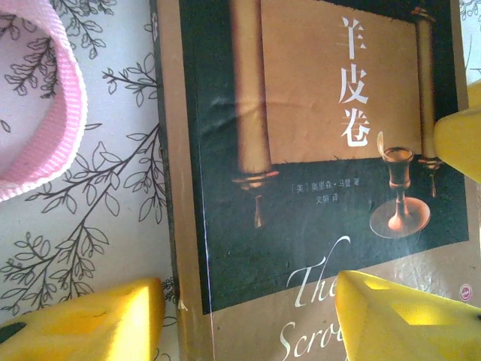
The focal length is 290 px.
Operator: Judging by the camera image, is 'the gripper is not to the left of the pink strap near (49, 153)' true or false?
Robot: true
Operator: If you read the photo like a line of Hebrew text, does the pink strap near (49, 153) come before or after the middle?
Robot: after
